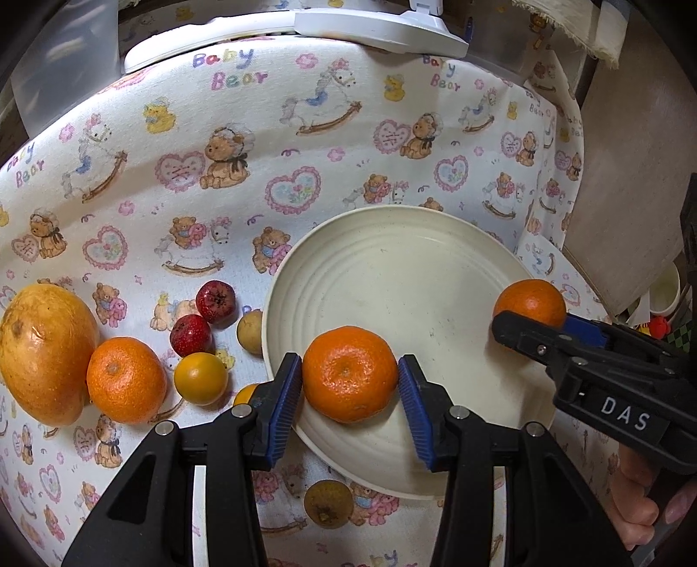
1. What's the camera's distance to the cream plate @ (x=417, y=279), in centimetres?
18 cm
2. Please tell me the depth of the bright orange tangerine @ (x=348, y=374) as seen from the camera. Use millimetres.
108 mm
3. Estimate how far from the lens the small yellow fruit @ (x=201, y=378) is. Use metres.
0.12 m
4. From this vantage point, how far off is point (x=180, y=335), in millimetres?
129 mm
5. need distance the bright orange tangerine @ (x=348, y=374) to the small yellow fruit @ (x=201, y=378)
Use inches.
3 in
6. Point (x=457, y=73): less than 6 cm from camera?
no
